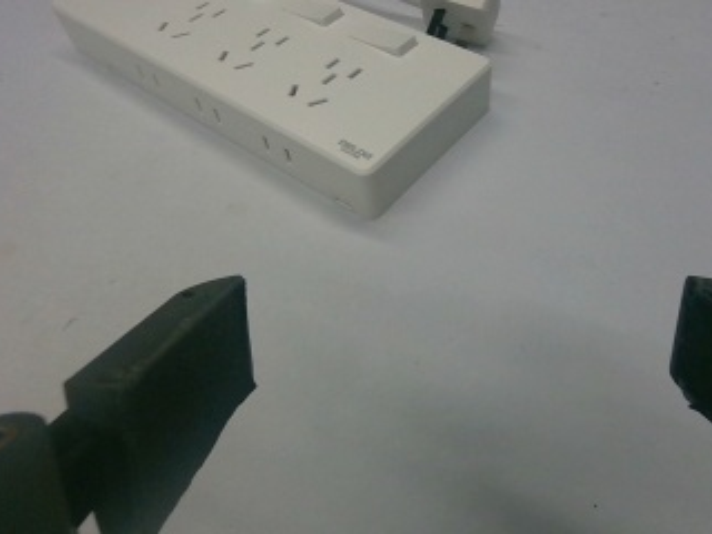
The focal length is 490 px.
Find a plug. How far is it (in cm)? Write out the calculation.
Pixel: (470, 27)
Edge pixels: (426, 22), (495, 22)
Apparent size = 495 - 426 = 69 px
Actual size ~ 3.4 cm
Distance = focal length * actual size / apparent size = 490 * 3.4 / 69 = 24.1 cm
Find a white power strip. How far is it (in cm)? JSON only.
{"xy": [345, 94], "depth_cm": 19.6}
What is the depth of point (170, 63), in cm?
21.2
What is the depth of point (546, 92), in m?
0.235
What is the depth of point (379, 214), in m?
0.189
